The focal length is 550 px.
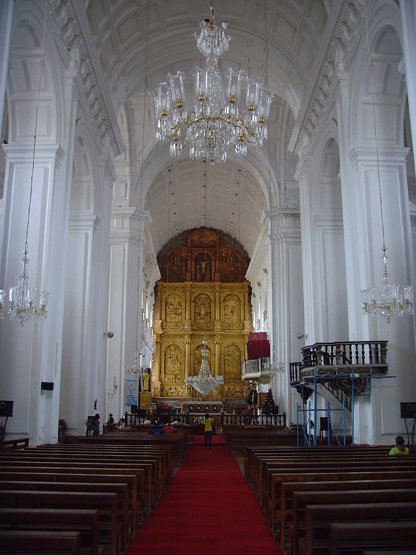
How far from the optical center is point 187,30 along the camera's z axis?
15.1 meters

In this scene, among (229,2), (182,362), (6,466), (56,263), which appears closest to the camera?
(6,466)

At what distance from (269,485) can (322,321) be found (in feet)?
28.6

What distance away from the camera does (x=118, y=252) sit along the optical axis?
21328mm

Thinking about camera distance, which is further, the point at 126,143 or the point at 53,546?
the point at 126,143

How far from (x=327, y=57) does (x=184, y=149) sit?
500 inches

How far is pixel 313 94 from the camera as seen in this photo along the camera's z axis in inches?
531

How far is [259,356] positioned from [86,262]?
13.1m

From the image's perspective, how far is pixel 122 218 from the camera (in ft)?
70.5

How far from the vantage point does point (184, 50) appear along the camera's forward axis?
15914mm

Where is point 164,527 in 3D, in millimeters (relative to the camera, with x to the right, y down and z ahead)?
(-440, 2499, 5488)

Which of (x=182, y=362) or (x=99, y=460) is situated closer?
(x=99, y=460)

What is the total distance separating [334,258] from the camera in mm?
14180

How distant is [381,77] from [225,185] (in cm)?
1789

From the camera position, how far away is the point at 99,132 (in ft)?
47.2

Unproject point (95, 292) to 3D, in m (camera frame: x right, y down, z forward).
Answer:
(-2.88, 0.39, 14.09)

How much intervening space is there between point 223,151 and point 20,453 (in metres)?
6.42

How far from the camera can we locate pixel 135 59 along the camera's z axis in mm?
15250

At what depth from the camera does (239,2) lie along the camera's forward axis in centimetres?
1416

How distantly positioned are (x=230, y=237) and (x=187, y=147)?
12.9 metres

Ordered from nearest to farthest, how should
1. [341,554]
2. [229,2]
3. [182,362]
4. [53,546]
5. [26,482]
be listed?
[53,546] → [341,554] → [26,482] → [229,2] → [182,362]

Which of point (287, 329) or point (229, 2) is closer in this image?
point (229, 2)

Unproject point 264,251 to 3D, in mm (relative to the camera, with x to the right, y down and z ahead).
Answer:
(2725, -1256, 26469)
